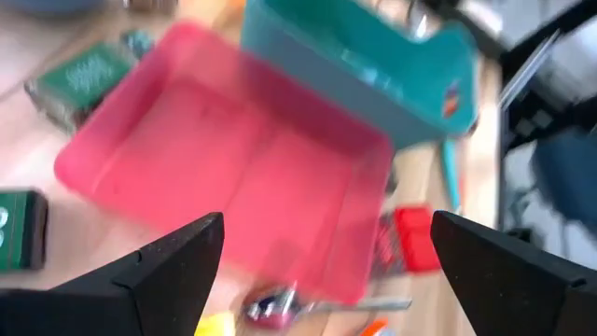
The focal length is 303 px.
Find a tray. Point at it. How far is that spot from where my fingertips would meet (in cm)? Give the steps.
Where the fingertips would meet: at (329, 223), depth: about 11.0 cm
Tray: at (233, 177), depth: about 31.7 cm
Ahead = object depth - fingertip depth = 31.7 - 11.0 = 20.7 cm
Right of the fingertips: about -8.1 cm
Down from the fingertips: about -1.2 cm
Straight-line distance = sqrt(ahead^2 + right^2 + down^2) = sqrt(20.7^2 + (-8.1)^2 + (-1.2)^2) = 22.3 cm
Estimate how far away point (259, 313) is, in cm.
25.5
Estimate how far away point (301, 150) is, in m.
0.364
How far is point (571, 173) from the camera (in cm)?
131.2
